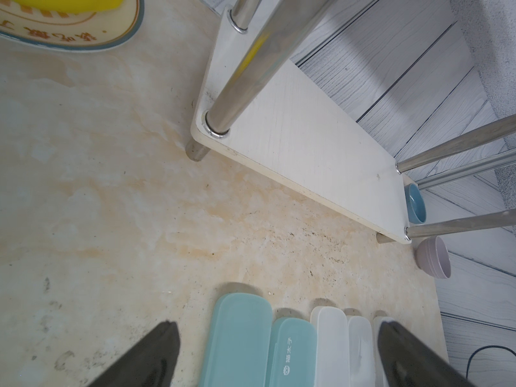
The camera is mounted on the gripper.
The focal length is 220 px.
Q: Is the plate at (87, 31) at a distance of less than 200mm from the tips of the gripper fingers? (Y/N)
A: N
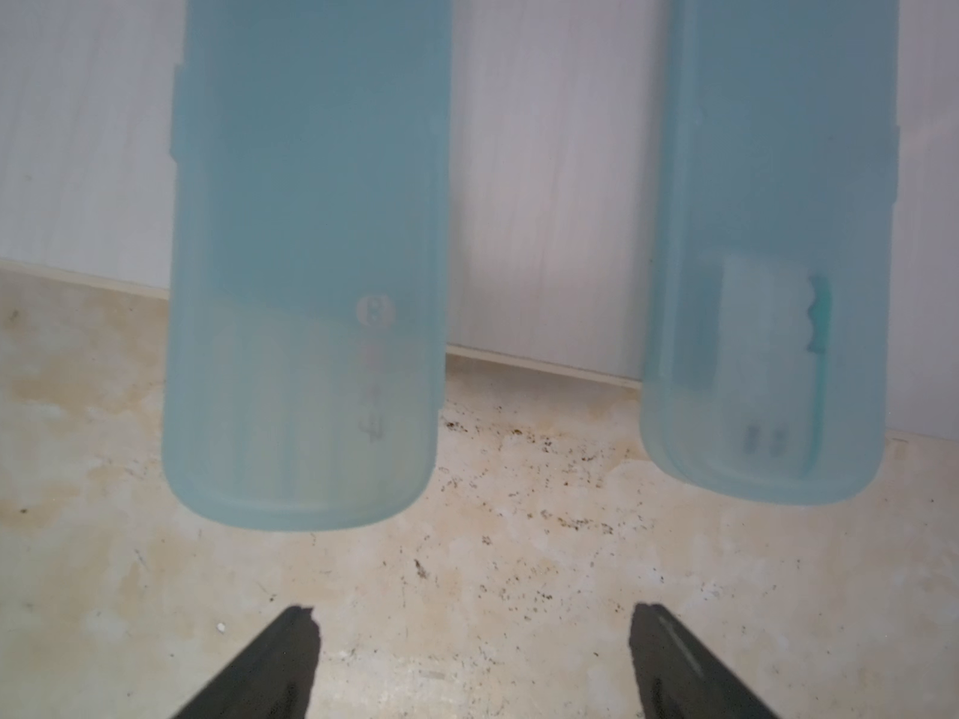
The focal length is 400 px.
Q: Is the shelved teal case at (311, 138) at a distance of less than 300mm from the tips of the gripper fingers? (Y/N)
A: Y
